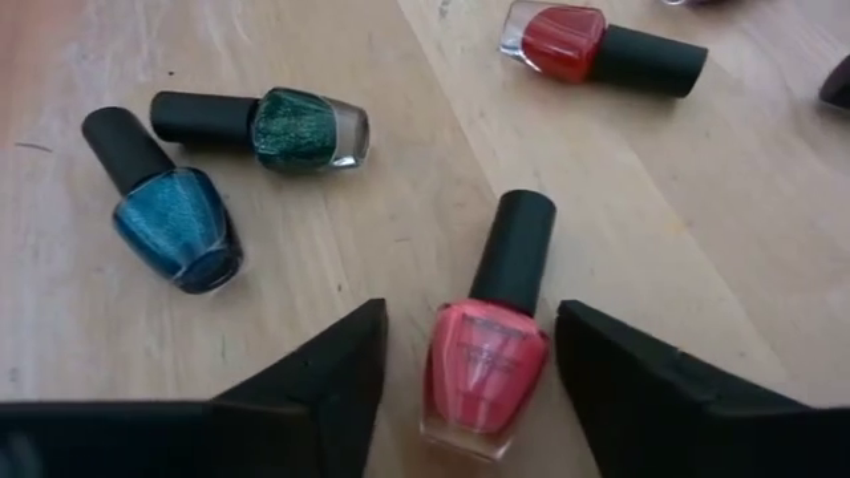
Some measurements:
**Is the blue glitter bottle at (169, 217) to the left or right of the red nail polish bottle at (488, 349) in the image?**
left

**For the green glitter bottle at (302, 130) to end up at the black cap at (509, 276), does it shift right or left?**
right

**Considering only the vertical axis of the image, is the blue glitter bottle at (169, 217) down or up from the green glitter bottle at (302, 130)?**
down

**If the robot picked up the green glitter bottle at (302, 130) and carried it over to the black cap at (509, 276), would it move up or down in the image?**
down

